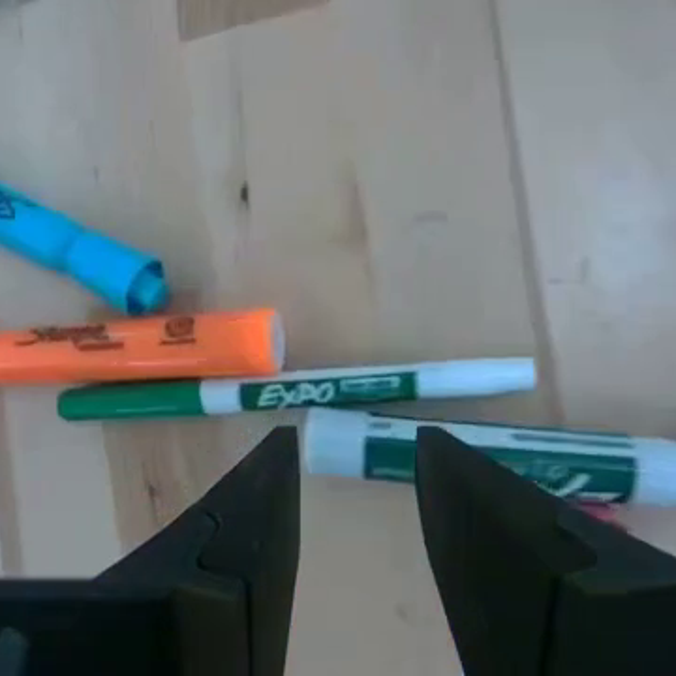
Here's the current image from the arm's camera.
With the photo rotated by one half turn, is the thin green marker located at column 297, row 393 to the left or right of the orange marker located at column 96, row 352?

left

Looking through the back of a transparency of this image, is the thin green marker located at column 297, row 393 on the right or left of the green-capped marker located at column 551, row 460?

right

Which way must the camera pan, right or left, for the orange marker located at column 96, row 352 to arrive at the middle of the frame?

left

